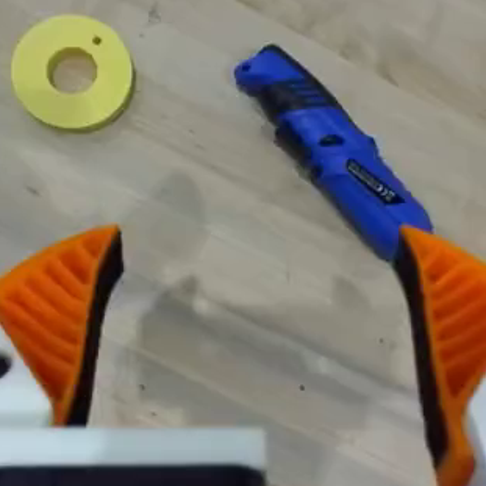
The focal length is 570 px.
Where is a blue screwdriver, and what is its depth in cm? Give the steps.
Position in the image: (338, 153)
Edges: (307, 171), (357, 127)
Size in pixels = √((357 - 307)² + (171 - 127)²) = 67 px
Actual size ≈ 5.0 cm
Depth = focal length × actual size / size in pixels = 570 × 5.0 / 67 = 42.5 cm
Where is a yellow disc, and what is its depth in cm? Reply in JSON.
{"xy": [72, 72], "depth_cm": 44.4}
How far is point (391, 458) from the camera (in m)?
0.44
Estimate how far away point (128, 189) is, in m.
0.44
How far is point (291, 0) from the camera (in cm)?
47.8
